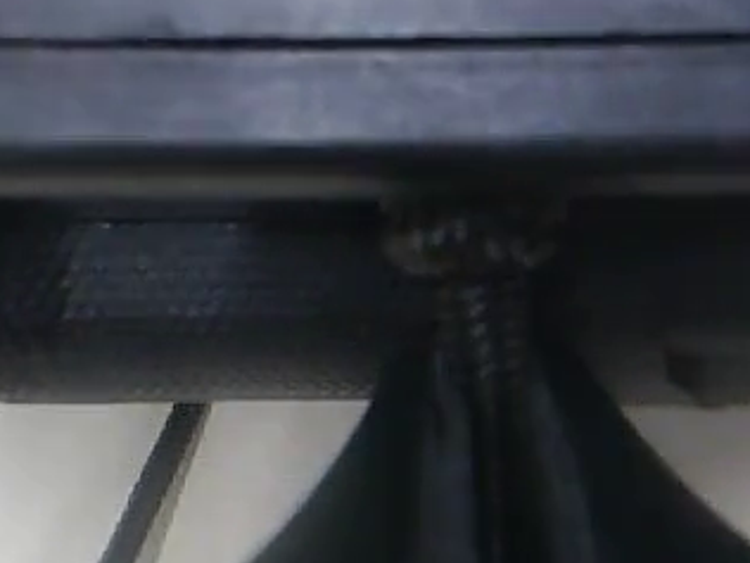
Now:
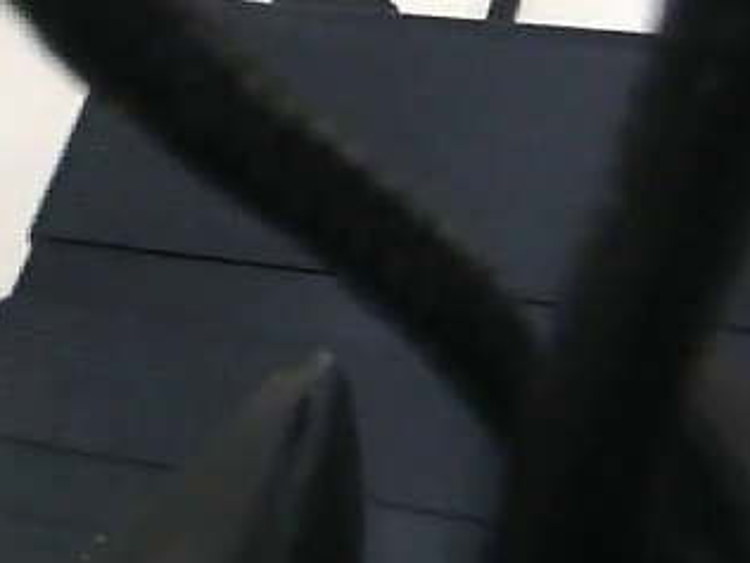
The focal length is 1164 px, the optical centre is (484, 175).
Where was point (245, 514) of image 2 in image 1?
on the gripper
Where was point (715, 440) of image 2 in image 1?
on the gripper
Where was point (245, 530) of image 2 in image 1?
on the gripper
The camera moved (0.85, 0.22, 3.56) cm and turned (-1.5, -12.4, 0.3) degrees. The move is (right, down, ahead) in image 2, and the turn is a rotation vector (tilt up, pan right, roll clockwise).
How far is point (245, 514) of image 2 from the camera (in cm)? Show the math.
Match in image 1: it moves with the camera, so can't triangulate
Depth by eye ≈ 8.4 cm
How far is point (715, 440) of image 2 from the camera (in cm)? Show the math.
Match in image 1: it moves with the camera, so can't triangulate
Depth by eye ≈ 9.3 cm
